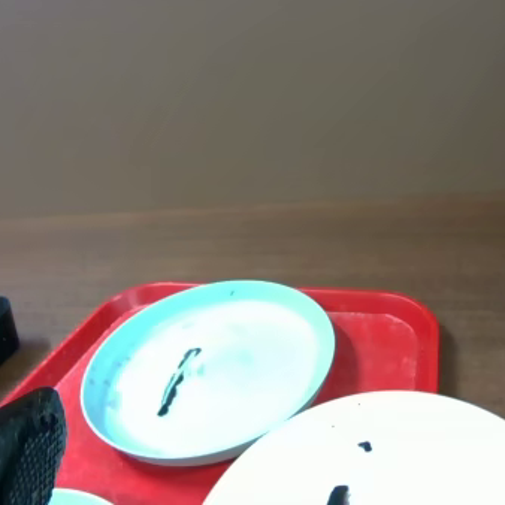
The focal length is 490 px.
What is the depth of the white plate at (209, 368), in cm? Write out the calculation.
Physical size ≈ 18.5 cm
Edges: (105, 440), (309, 299)
Size in pixels = √((309 − 105)² + (440 − 299)²) = 248 px
Distance = focal length × physical size / size in pixels = 490 × 18.5 / 248 = 36.6 cm
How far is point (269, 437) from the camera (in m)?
0.275
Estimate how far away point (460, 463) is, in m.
0.257
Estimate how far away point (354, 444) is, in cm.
28.0
